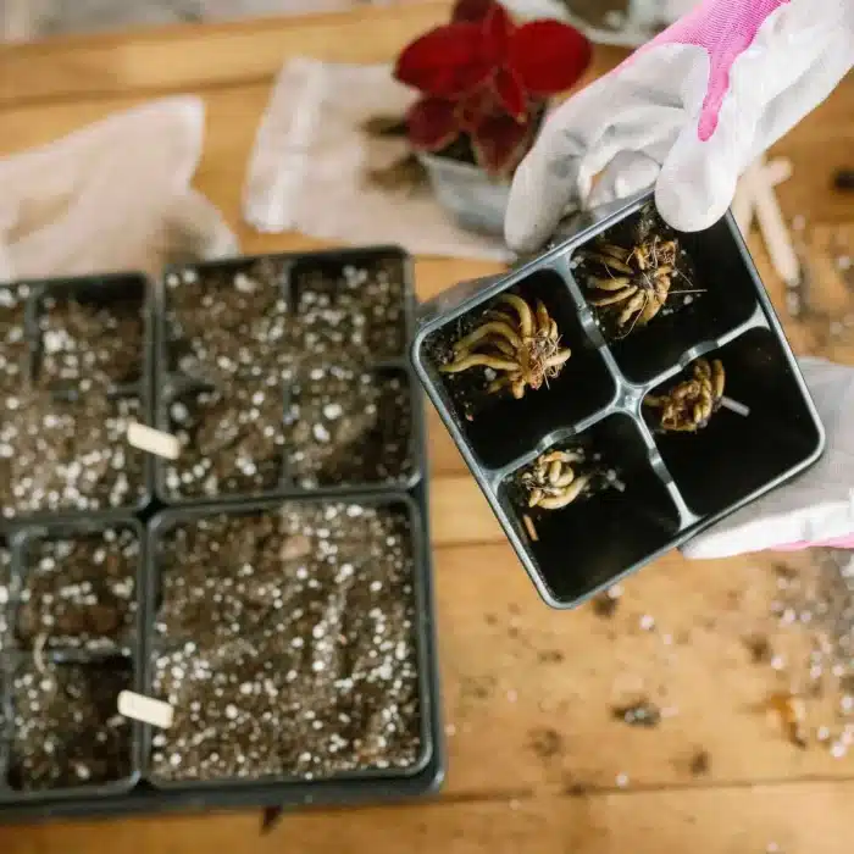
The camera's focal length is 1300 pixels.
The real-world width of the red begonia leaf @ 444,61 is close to 3.4 cm.
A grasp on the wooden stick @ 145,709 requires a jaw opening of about 1.2 cm.
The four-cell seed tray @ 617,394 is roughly 12.8 cm across.
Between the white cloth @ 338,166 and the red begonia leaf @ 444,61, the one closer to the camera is the red begonia leaf.
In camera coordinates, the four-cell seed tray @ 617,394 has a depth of 51.2 cm.
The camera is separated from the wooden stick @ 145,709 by 59.4 cm.
